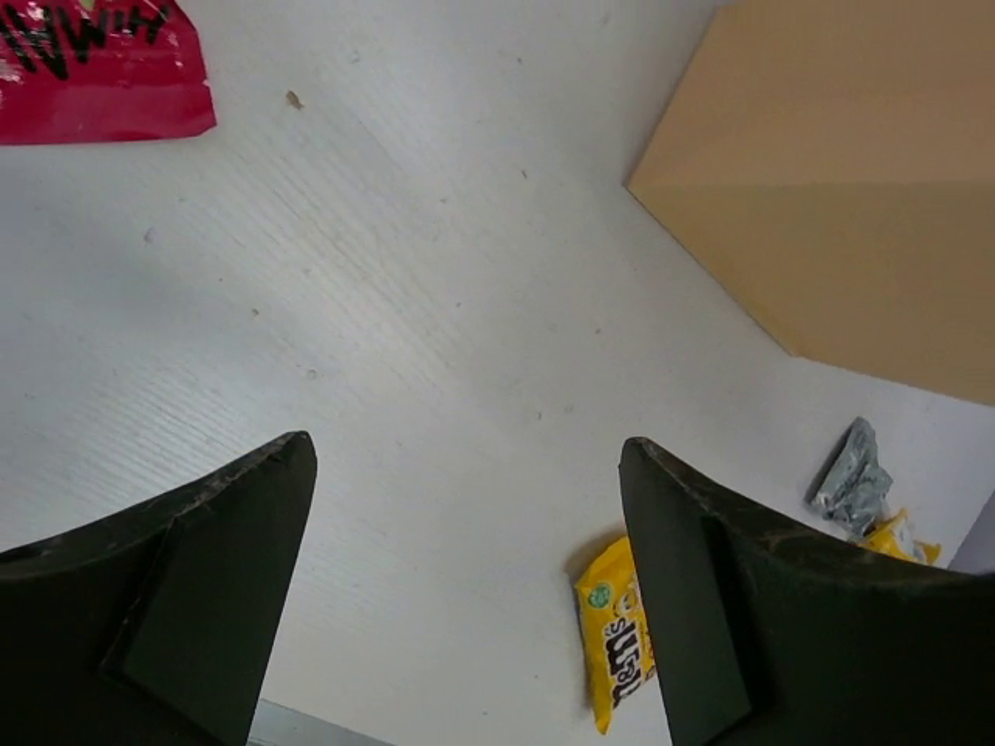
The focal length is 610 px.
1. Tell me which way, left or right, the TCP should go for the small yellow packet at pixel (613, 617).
My answer: right.
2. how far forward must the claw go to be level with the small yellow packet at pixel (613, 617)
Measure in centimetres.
It's 4.1 centimetres.
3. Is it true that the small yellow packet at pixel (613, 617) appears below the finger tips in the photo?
Yes.
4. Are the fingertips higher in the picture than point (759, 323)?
No.
